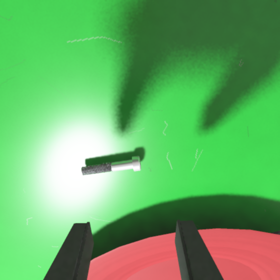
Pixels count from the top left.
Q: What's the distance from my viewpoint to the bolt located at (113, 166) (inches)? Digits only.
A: 5.0
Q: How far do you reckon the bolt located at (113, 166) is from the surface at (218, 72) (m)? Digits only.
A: 0.079
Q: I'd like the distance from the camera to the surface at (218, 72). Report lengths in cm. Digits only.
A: 10.9
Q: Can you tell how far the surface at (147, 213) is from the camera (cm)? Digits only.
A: 15.9
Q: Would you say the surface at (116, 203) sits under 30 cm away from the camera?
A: Yes
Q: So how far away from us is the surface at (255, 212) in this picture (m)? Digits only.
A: 0.162
